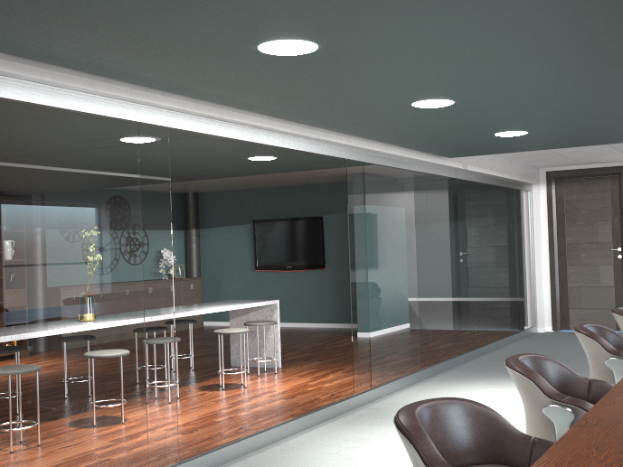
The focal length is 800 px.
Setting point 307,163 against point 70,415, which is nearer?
point 70,415

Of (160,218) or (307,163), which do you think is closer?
(160,218)

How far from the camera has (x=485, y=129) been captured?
578 centimetres

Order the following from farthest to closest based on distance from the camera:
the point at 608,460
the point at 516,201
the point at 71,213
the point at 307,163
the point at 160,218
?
the point at 516,201
the point at 307,163
the point at 160,218
the point at 71,213
the point at 608,460

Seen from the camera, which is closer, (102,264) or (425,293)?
(102,264)

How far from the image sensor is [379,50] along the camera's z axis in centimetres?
337

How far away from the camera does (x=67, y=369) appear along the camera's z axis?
3.66 metres

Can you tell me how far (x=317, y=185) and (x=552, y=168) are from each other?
361 cm

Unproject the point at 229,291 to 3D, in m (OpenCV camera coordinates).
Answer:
(-1.35, 0.95, 13.24)

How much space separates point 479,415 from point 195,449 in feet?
10.0

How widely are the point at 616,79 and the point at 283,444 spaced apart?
288 cm

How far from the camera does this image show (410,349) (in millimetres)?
6941

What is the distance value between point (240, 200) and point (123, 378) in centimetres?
926

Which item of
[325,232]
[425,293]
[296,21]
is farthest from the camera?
[325,232]

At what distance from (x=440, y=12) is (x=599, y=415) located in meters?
1.48

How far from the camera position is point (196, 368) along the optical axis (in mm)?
8494

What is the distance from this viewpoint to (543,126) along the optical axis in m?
5.68

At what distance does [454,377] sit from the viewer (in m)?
7.23

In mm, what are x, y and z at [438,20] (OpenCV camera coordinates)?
(471, -788, 2942)

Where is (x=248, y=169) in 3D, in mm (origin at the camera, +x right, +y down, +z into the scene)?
(-634, -646, 8106)

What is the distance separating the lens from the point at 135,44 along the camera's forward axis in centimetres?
319

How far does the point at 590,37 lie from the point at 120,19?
6.09 ft

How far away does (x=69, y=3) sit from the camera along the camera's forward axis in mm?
2656
